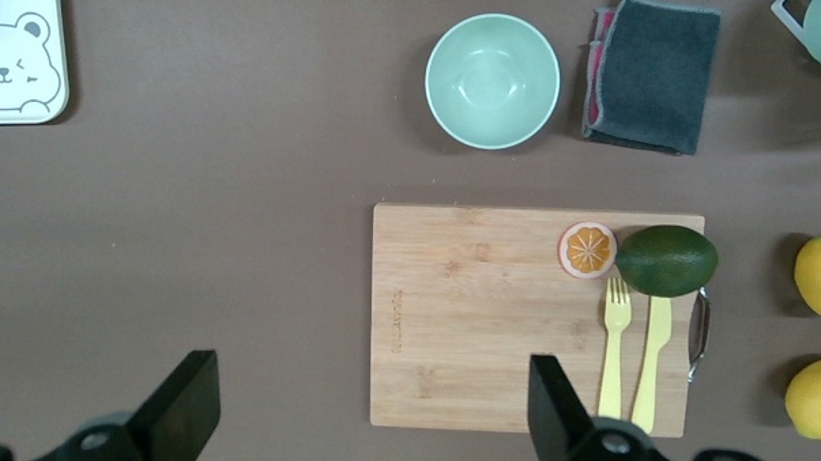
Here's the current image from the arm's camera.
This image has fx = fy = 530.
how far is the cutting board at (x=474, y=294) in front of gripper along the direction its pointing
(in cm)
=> 36.0 centimetres
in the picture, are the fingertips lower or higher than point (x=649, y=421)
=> higher
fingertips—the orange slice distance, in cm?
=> 40.1 centimetres
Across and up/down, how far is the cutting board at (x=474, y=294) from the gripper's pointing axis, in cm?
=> right by 7.6 centimetres, down by 10.4 centimetres
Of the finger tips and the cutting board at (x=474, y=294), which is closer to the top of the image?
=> the cutting board at (x=474, y=294)
